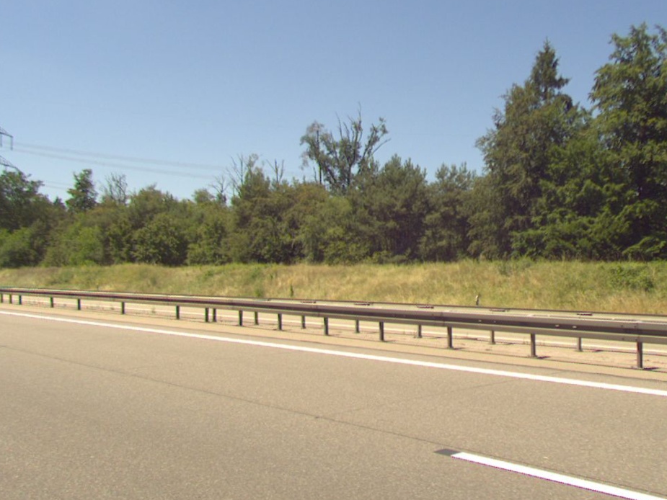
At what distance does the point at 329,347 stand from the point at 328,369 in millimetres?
3177

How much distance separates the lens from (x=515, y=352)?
13.3 metres

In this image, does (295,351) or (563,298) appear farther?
(563,298)

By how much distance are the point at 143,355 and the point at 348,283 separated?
126ft

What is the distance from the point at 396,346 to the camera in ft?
47.4

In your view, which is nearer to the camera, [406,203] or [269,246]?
[406,203]

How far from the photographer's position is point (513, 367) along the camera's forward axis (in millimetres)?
11054

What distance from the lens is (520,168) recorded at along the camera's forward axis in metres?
53.9

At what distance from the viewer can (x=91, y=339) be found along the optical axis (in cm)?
1671

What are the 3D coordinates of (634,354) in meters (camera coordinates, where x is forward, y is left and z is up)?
(12.92, -5.60, -1.90)

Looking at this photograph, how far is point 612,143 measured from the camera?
52524mm

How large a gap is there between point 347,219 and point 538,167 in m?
27.6

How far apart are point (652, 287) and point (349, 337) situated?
906 inches

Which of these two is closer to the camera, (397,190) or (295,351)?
(295,351)

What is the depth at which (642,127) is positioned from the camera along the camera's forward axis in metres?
52.3

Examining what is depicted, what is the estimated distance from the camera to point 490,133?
57.7 m

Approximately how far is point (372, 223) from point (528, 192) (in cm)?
2480

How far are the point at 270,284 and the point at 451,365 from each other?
47.2m

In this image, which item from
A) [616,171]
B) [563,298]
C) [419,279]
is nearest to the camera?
[563,298]

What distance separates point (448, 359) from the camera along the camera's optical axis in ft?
40.4

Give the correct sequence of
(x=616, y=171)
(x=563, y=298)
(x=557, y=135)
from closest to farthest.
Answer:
1. (x=563, y=298)
2. (x=616, y=171)
3. (x=557, y=135)

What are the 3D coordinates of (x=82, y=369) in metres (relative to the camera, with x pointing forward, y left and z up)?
(11.64, 3.89, -1.82)

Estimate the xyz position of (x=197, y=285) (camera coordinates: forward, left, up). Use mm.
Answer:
(66607, 12156, -3174)
